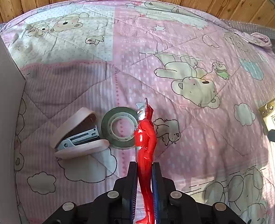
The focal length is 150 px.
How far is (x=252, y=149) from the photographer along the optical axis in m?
0.180

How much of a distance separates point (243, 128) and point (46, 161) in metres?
0.288

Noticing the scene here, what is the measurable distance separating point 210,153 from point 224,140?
0.035m

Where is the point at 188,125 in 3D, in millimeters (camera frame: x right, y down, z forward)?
(66, 17, 180)

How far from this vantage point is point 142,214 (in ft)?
0.414

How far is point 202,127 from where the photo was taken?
0.183 m

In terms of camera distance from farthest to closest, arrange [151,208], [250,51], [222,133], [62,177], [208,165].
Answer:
[250,51]
[222,133]
[208,165]
[62,177]
[151,208]

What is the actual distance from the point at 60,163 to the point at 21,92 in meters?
0.126

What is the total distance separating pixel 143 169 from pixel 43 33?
12.82 inches

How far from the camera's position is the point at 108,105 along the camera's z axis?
17.7 centimetres

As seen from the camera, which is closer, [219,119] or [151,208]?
[151,208]

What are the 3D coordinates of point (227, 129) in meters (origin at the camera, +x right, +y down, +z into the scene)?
(0.136, 0.023, 0.188)

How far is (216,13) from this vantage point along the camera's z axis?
1.126ft

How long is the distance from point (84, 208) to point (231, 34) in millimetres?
557

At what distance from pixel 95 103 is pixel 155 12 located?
300mm

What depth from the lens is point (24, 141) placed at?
140mm

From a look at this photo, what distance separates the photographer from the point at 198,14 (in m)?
0.342

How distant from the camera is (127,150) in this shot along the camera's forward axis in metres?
0.155

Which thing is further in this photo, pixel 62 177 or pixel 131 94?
pixel 131 94

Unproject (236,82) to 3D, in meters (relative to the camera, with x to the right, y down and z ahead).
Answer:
(0.201, -0.067, 0.244)

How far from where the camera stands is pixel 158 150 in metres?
0.161

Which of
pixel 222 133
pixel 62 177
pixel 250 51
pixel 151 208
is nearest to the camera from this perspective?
pixel 151 208
